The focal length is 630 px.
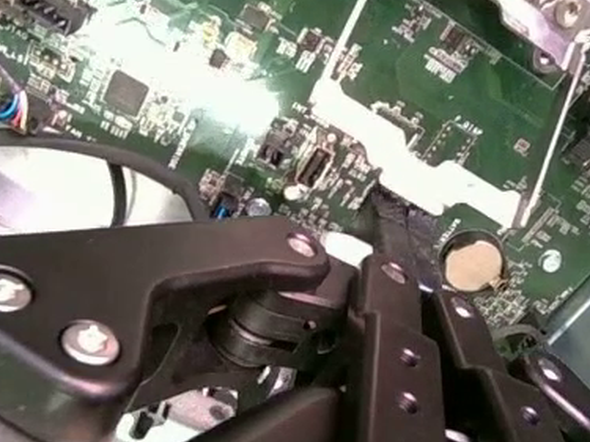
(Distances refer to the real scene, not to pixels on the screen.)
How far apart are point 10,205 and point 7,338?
0.178m

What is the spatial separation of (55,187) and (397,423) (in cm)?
18.1

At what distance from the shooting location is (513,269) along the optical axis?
0.696 feet

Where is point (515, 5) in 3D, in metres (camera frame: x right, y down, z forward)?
(0.060, -0.058, 0.170)

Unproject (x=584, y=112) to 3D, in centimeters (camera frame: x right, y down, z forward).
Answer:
(8.7, -3.3, 18.4)

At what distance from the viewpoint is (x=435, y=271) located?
5.61 inches

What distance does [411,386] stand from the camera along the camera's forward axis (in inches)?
3.32

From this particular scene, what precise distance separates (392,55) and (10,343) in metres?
0.143

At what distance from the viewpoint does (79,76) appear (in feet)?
0.632

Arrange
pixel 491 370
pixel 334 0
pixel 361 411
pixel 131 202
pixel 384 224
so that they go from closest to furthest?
pixel 361 411 < pixel 491 370 < pixel 384 224 < pixel 334 0 < pixel 131 202

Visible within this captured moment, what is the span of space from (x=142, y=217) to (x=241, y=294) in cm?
12.8

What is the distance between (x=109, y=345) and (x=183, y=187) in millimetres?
120

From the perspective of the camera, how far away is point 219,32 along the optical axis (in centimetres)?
18.4

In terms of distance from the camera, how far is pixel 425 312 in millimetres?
127

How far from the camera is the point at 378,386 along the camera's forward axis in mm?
81

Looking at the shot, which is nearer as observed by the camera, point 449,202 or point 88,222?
point 449,202

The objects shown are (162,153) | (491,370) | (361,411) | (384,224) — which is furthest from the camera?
(162,153)

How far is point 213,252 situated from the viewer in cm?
10.1

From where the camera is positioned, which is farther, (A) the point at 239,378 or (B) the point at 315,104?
(B) the point at 315,104

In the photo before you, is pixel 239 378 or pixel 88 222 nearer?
pixel 239 378

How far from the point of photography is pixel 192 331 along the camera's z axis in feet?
0.340

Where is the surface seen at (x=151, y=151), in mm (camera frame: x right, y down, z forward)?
(-45, -21, 202)
